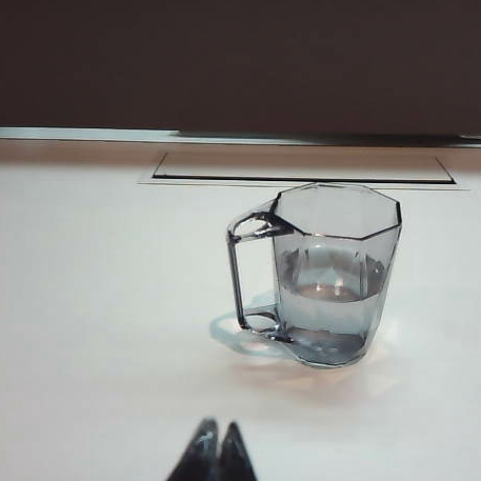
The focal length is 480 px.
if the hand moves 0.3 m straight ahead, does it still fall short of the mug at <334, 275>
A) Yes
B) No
B)
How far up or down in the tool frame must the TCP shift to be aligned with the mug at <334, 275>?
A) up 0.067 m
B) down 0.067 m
B)
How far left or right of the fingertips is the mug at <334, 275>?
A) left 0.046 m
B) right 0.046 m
B)
